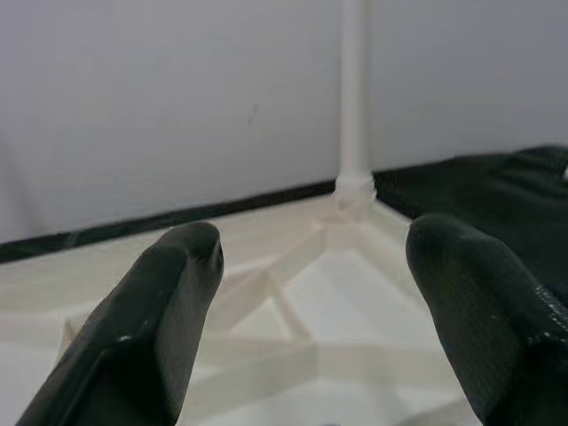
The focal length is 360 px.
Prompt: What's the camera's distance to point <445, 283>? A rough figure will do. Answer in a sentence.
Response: That's 82 mm.

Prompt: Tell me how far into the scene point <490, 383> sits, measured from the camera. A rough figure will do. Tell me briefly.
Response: Estimated at 67 mm.

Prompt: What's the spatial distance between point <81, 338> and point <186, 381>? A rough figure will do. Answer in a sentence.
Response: They're about 27 mm apart.

